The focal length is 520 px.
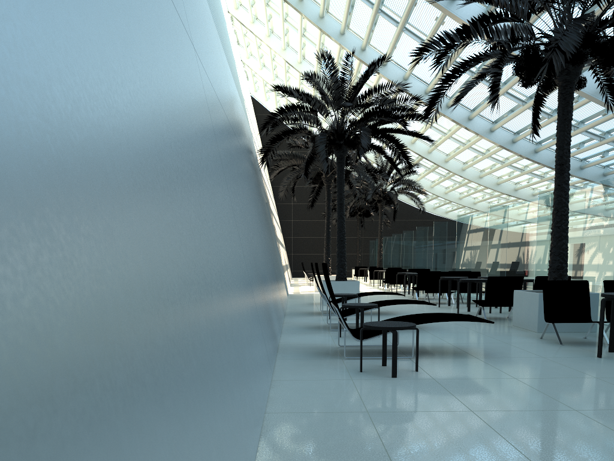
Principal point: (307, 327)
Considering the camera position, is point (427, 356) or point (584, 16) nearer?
point (427, 356)

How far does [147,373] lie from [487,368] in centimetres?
487

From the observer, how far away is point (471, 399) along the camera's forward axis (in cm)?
445

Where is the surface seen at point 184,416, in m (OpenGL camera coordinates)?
(-0.42, -0.31, -1.81)

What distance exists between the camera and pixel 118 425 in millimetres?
1229

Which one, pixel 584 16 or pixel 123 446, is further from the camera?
pixel 584 16

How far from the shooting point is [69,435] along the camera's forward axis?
0.99 meters

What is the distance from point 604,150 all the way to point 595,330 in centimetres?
1341

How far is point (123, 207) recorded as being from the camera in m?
1.65

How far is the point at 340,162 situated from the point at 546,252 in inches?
234

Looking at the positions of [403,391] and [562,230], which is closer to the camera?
[403,391]

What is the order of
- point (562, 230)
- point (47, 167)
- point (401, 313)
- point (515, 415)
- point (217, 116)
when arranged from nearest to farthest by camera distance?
point (47, 167) < point (515, 415) < point (217, 116) < point (562, 230) < point (401, 313)

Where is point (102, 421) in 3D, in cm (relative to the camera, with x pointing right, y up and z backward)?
(-45, -20, -115)

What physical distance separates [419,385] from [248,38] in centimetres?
2845

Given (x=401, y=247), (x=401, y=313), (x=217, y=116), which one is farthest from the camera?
(x=401, y=247)

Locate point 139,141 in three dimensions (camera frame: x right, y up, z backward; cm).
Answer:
(-66, 73, -205)

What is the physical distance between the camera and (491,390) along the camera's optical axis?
15.6 feet

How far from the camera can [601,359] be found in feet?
20.5

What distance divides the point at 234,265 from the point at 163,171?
1928mm

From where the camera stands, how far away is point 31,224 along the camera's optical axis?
40.6 inches

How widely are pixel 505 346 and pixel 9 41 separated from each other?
7072 millimetres

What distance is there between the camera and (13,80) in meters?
1.09

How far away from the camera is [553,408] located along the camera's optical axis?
4172mm
